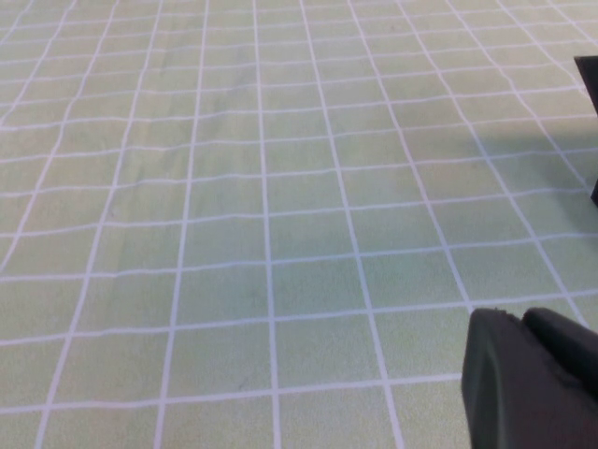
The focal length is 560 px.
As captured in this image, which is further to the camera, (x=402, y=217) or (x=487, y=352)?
(x=402, y=217)

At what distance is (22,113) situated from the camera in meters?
0.434

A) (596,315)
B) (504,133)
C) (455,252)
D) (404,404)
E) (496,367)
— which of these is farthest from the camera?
(504,133)

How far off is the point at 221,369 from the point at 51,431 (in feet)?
0.244

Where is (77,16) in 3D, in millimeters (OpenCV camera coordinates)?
(-219, -217, 572)

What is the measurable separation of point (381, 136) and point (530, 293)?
0.158 meters

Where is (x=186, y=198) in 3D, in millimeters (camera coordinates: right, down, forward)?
(-68, -21, 354)

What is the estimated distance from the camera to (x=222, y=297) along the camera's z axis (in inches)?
11.47

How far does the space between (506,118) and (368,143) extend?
10.4cm

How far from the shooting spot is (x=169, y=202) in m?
0.351

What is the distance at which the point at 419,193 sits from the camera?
0.349 metres

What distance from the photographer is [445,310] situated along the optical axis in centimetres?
28.1

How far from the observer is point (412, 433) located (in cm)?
23.3

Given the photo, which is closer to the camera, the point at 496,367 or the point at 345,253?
the point at 496,367

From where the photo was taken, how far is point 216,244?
0.322 m

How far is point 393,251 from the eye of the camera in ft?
1.027

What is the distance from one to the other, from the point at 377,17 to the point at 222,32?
149mm

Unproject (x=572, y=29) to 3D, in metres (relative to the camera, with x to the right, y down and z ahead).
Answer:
(0.250, -0.183, 0.514)

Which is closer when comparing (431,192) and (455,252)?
(455,252)

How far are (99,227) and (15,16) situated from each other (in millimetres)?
365

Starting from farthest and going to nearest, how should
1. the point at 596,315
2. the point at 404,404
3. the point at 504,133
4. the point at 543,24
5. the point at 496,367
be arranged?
the point at 543,24 > the point at 504,133 > the point at 596,315 > the point at 404,404 > the point at 496,367

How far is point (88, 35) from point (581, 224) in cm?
45.5

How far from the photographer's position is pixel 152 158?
38.7 cm
